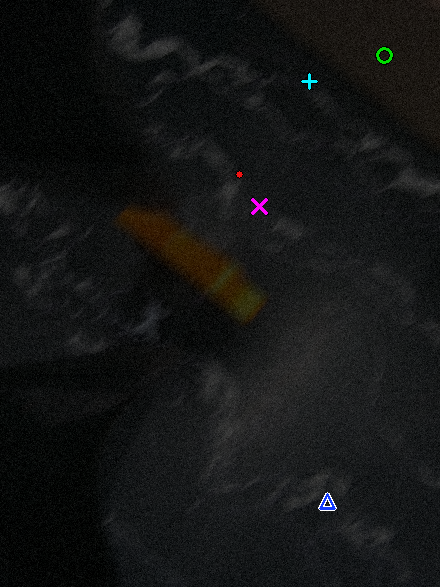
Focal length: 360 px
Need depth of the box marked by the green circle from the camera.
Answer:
Approximately 17.0 centimeters
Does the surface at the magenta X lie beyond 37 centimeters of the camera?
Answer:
No
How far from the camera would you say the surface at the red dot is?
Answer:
Approximately 20.2 centimeters
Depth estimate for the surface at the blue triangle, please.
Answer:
Approximately 17.4 centimeters
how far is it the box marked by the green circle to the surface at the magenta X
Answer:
Approximately 9.1 centimeters
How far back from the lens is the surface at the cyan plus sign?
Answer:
Approximately 20.4 centimeters
